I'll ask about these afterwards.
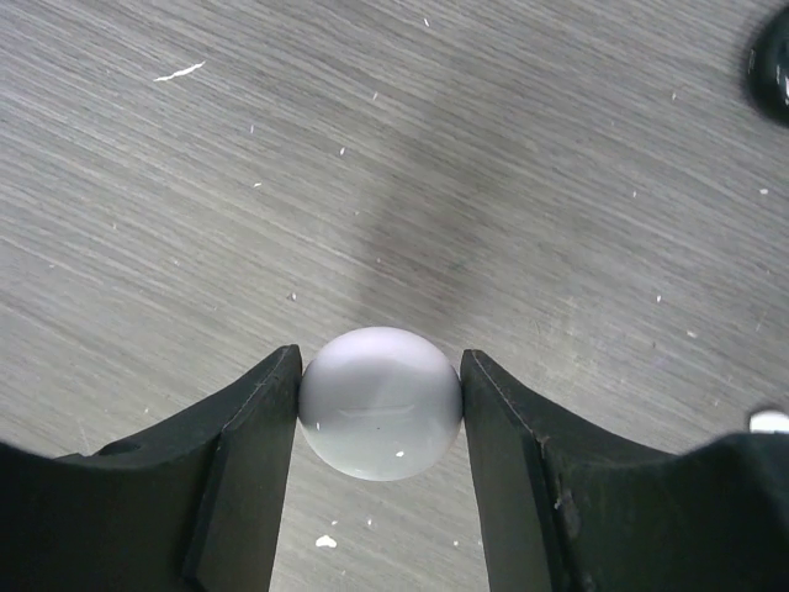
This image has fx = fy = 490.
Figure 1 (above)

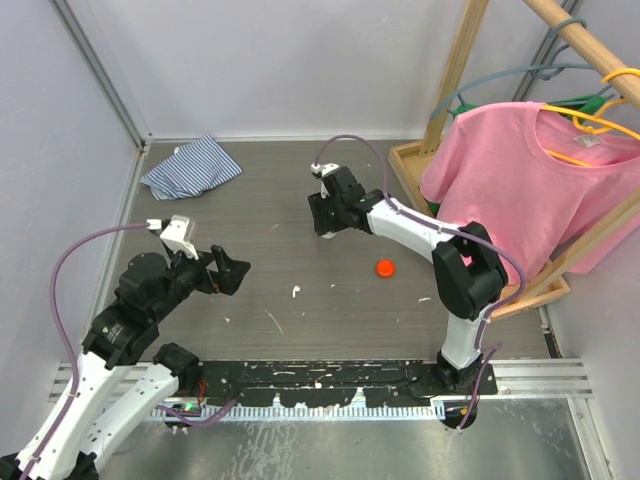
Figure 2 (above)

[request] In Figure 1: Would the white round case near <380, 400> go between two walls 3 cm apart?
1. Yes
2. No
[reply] 2
